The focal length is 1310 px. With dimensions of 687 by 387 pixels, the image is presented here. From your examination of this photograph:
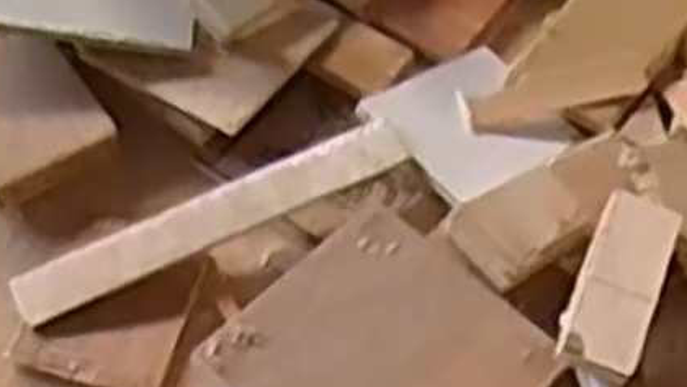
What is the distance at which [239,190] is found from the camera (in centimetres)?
52.5

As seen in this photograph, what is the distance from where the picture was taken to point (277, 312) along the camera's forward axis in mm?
490

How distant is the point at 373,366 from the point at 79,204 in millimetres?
146

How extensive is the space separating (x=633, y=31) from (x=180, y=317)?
0.235m

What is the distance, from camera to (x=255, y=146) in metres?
0.558

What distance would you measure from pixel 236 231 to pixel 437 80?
11.3 cm

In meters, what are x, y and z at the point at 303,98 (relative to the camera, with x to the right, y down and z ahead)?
(-0.017, -0.040, 0.565)

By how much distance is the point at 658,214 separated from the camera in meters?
0.508

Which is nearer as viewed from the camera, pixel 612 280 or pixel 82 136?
pixel 612 280

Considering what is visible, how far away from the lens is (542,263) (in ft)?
1.679

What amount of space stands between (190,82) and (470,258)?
0.142 m

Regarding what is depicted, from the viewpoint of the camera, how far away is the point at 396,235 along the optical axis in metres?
0.513

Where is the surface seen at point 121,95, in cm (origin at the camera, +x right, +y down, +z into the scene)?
(-9.4, -4.2, 55.2)

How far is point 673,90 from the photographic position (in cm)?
56.9

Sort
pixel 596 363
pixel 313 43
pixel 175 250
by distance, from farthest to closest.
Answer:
pixel 313 43 → pixel 175 250 → pixel 596 363

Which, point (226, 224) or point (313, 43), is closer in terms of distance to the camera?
point (226, 224)

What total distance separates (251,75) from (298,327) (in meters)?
0.124

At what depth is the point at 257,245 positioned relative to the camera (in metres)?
0.533

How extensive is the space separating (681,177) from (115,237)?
0.227 metres

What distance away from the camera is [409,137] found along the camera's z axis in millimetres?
541

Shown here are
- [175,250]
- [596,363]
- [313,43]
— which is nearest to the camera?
[596,363]

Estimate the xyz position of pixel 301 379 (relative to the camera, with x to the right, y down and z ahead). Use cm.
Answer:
(-1.5, 6.9, 47.9)
